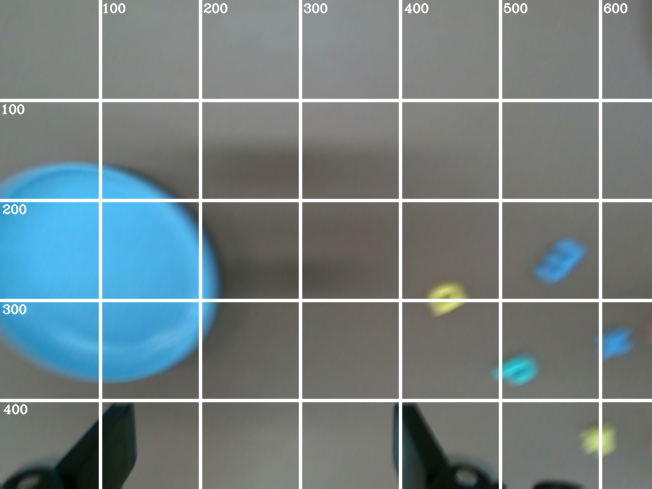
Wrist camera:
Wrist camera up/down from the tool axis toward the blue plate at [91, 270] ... up
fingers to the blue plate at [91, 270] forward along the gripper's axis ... 8.7 inches
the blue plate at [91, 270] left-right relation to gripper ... left
